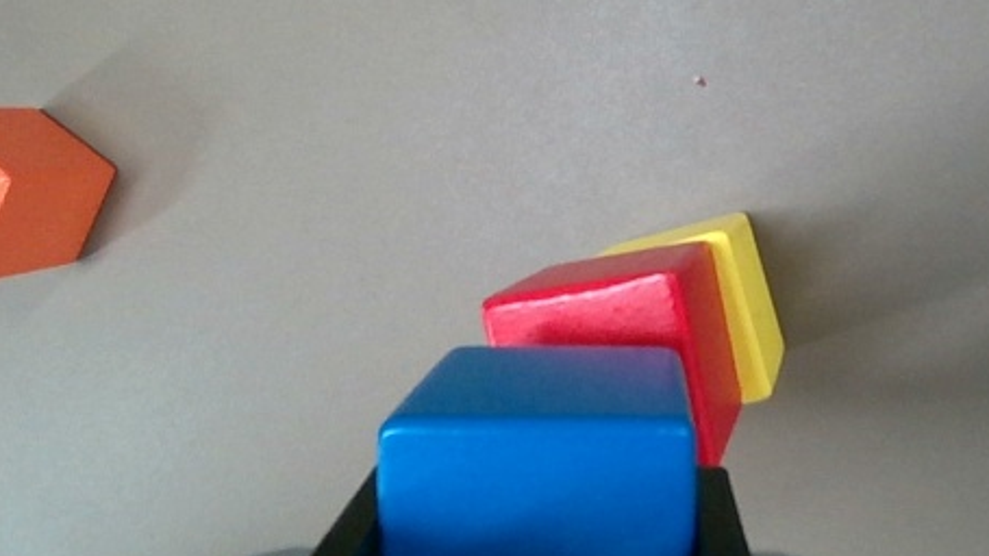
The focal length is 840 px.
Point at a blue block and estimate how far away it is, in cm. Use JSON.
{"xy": [533, 465], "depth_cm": 12.7}
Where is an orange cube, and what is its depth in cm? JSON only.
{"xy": [7, 187], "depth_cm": 31.4}
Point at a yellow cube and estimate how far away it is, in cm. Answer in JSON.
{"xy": [757, 339], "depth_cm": 23.4}
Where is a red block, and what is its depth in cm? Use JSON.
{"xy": [655, 296], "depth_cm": 17.9}
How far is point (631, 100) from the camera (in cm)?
28.8
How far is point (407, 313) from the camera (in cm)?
32.2
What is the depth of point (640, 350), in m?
0.17
